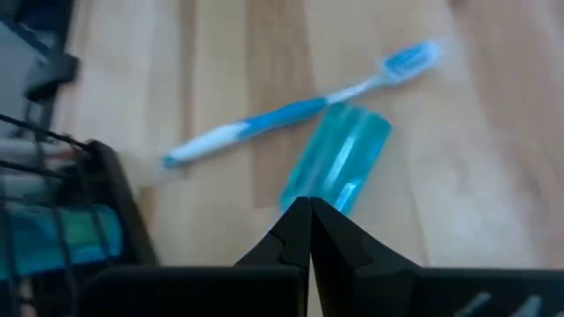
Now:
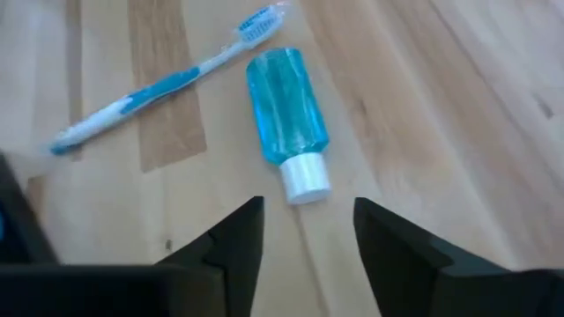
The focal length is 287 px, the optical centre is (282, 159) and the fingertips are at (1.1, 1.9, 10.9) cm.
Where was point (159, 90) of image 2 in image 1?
[279, 119]
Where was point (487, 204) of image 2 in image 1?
out of view
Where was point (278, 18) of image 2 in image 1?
[434, 58]
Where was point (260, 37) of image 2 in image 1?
[407, 75]
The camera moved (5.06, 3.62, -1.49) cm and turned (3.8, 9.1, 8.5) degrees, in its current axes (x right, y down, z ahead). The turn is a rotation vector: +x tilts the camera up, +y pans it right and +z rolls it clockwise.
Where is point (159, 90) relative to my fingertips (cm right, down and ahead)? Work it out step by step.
In image 1: (279, 119)
Lens distortion: small
Corrected for the turn = (279, 119) rotated by (-3.8, -9.1, -8.5) degrees = (229, 142)
Parallax in x = 229 − 159 = 70 px
Pixels from centre = 229 − 282 = -53 px
Depth = (focal length × move right − pixels from centre × move ahead) ÷ parallax = (287 × 5.06 − (-53) × (-1.49)) ÷ 70 = (1452.22 − 78.97) ÷ 70 = 1373.25 ÷ 70 = 19.6 cm
Right of the camera = (x − centre x) × depth ÷ focal length = (159 − 282) × 19.6 ÷ 287 = -8.4 cm
Down from the camera = (y − centre y) × depth ÷ focal length = (90 − 159) × 19.6 ÷ 287 = -4.7 cm
From the fingertips = (right, down, depth) − fingertips = (-8.4, -4.7, 19.6) − (1.1, 1.9, 10.9) = (-9.5, -6.6, 8.7) cm
If I closed now, would that point be between the fingertips? no
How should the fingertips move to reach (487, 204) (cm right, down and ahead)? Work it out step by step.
In image 1: out of view, so can't triangulate
Estimated depth ≈ 13.8 cm
Right of the camera = (x − centre x) × depth ÷ focal length = (487 − 282) × 13.8 ÷ 287 = 9.9 cm
Down from the camera = (y − centre y) × depth ÷ focal length = (204 − 159) × 13.8 ÷ 287 = 2.2 cm
From the fingertips = (right, down, depth) − fingertips = (9.9, 2.2, 13.8) − (1.1, 1.9, 10.9) = (8.8, 0.3, 2.9) cm
If I closed now, would that point be between the fingertips? no
